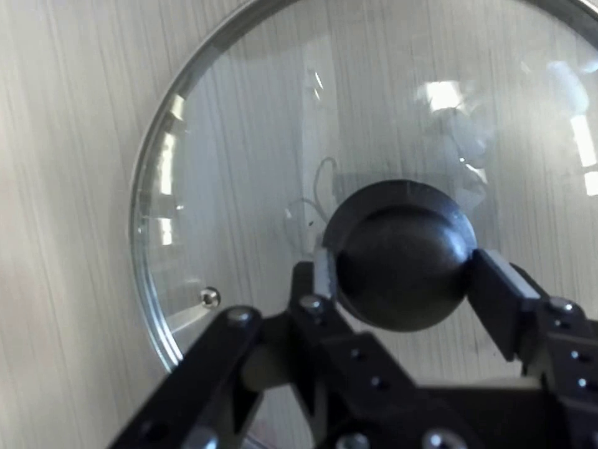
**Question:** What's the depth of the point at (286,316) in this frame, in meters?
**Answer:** 0.13 meters

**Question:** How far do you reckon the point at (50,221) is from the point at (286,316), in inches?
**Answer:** 6 inches

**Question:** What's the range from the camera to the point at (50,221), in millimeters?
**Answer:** 231 millimeters

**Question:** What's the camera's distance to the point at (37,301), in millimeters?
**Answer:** 237 millimeters

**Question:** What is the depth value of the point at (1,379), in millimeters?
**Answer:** 244 millimeters

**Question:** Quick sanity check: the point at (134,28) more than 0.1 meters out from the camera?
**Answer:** Yes

